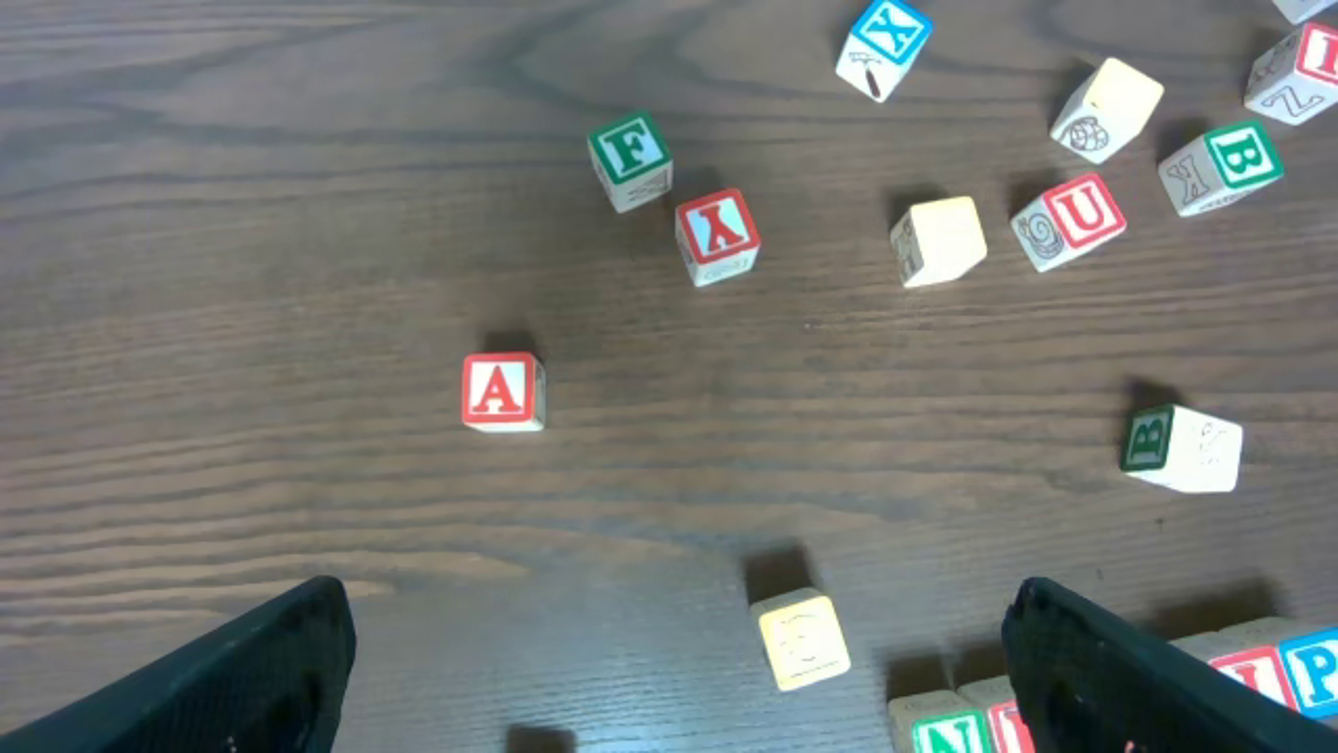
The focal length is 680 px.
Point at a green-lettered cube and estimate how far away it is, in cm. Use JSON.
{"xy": [630, 149], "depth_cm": 31.1}
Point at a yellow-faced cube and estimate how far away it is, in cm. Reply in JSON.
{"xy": [797, 615], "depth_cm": 27.2}
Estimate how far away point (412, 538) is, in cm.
30.6
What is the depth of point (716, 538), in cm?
30.8
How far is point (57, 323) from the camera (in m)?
0.32
